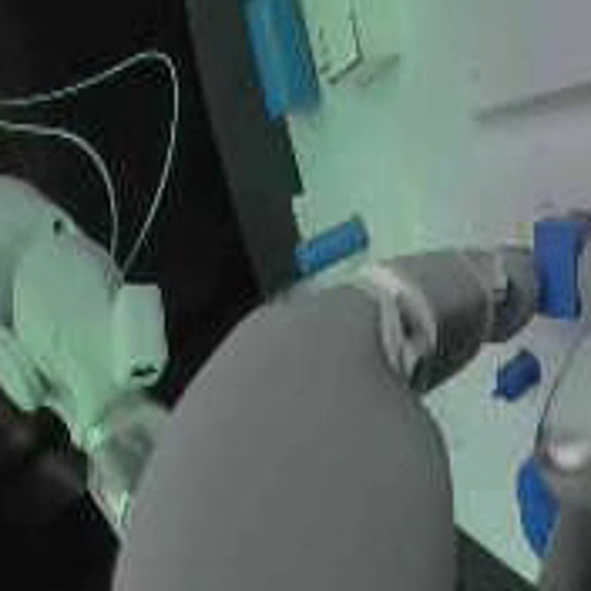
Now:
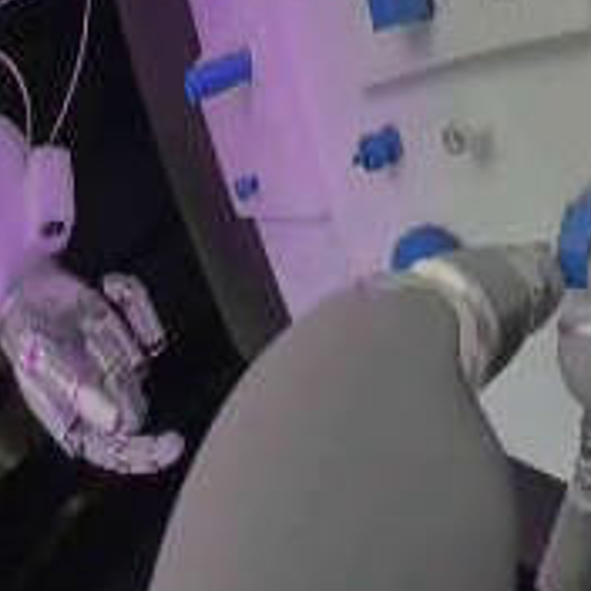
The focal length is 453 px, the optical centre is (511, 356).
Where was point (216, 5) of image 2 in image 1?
[327, 169]
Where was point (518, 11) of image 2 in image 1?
out of view
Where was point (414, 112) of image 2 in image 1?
[566, 362]
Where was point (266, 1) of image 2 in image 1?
[389, 184]
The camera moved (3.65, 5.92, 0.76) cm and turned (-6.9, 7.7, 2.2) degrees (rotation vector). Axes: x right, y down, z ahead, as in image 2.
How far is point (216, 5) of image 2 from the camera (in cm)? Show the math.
In image 1: (327, 169)
Lens distortion: too large to triangulate
Depth ~ 23.0 cm
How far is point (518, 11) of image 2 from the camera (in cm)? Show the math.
In image 1: out of view, so can't triangulate
Depth ~ 11.8 cm
